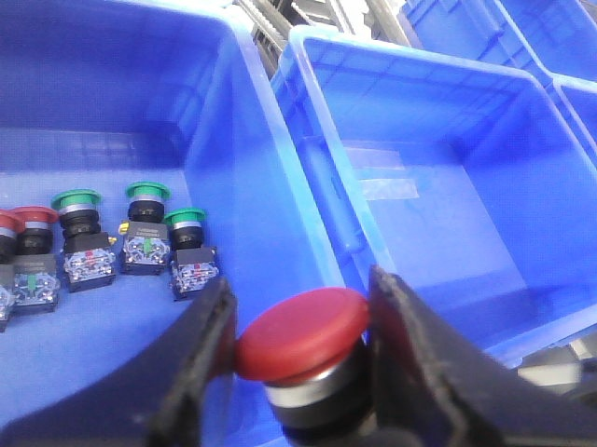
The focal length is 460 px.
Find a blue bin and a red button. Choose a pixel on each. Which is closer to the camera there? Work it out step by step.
Blue bin: at (121, 92), depth ≈ 40.8 cm
Red button: at (310, 331), depth ≈ 8.8 cm
Compare the depths: 8.8 < 40.8
Answer: red button
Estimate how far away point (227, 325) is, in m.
0.091
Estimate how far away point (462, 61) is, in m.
0.557
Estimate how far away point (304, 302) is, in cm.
10.3
